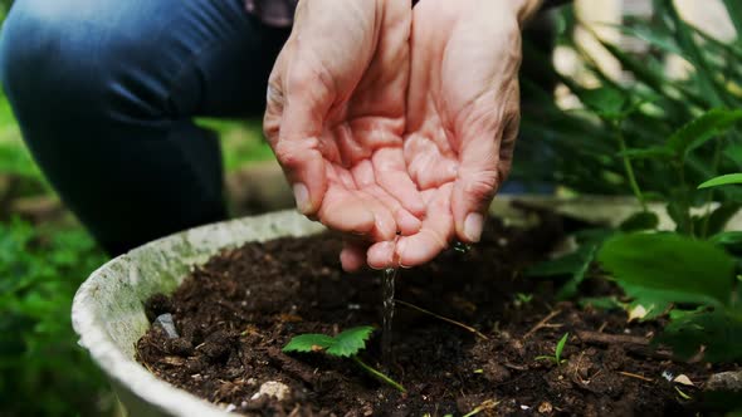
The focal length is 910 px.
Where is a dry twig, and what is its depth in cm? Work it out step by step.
Position in the image: (443, 318)
Endpoints: (395, 299), (488, 339)
Size in pixels = √((488 − 395)² + (339 − 299)²) = 101 px
Actual size ≈ 6.4 cm
Depth = focal length × actual size / size in pixels = 910 × 6.4 / 101 = 57.7 cm
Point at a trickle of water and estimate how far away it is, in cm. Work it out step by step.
Position in the image: (387, 314)
Endpoints: (385, 367), (389, 268)
Size in pixels = √((389 − 385)² + (367 − 268)²) = 99 px
Actual size ≈ 6.1 cm
Depth = focal length × actual size / size in pixels = 910 × 6.1 / 99 = 56.1 cm
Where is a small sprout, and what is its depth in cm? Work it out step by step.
Position in the image: (341, 348)
Endpoints: (293, 337), (404, 387)
Size in pixels = √((404 − 293)² + (387 − 337)²) = 122 px
Actual size ≈ 6.6 cm
Depth = focal length × actual size / size in pixels = 910 × 6.6 / 122 = 49.2 cm
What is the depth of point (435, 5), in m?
0.62
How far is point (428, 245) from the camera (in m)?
0.53
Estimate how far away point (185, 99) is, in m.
0.73
